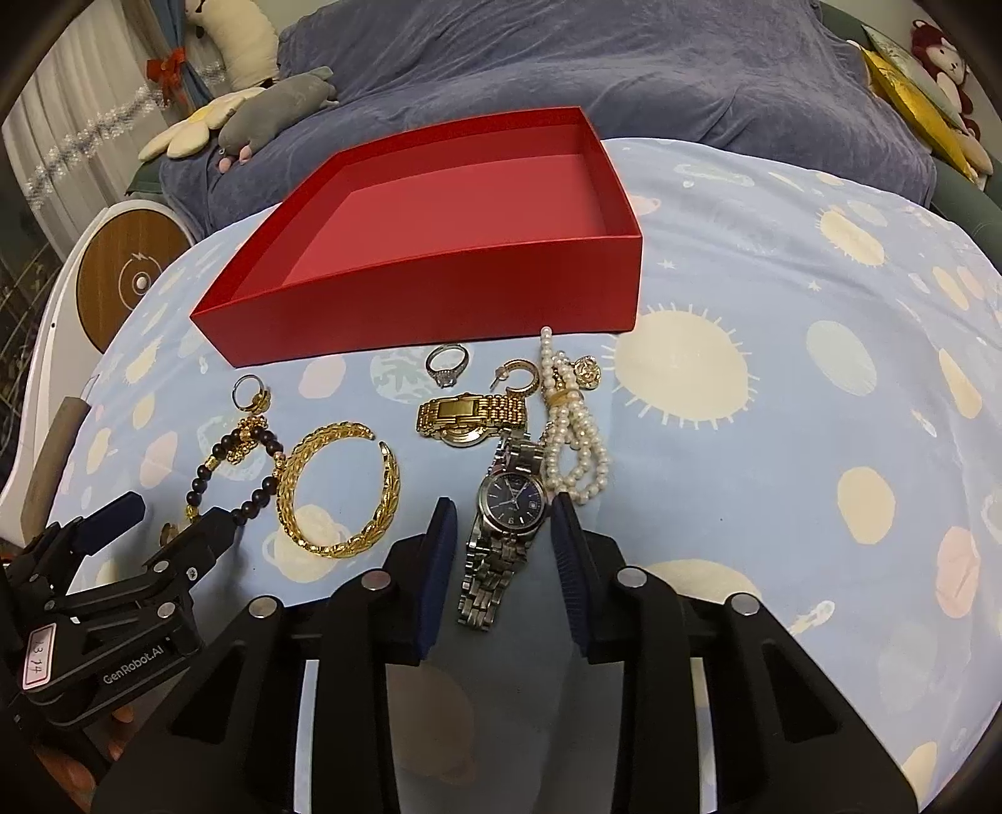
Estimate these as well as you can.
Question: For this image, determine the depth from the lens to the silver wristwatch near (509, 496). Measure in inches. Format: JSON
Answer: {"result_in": 4.9}

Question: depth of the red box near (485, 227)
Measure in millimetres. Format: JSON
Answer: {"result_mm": 237}

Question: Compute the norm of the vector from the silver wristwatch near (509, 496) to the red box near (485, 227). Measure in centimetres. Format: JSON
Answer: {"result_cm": 18.6}

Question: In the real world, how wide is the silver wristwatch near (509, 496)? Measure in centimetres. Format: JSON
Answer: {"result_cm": 2.0}

